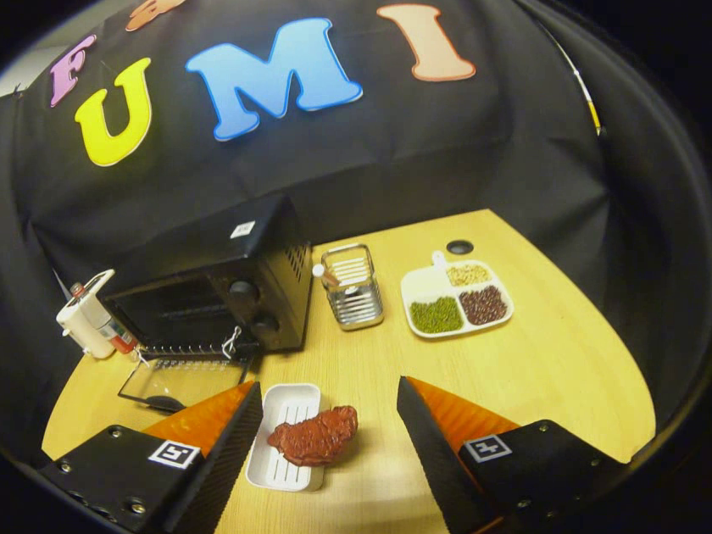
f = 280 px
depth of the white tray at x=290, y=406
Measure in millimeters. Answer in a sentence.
The picture puts the white tray at x=290, y=406 at a depth of 297 mm.
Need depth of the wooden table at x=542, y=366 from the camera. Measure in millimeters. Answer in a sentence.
The wooden table at x=542, y=366 has a depth from the camera of 255 mm.
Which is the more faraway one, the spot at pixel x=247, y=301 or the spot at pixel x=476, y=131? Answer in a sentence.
Looking at the spot at pixel x=247, y=301 and the spot at pixel x=476, y=131, the one further back is the spot at pixel x=476, y=131.
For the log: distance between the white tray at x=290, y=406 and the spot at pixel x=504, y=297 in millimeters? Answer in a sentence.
A string stretched from the white tray at x=290, y=406 to the spot at pixel x=504, y=297 would measure 343 mm.
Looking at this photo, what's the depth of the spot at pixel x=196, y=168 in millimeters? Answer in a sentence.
The picture puts the spot at pixel x=196, y=168 at a depth of 488 mm.
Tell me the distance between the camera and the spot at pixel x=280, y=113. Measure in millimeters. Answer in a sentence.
The distance between the lens and the spot at pixel x=280, y=113 is 446 mm.
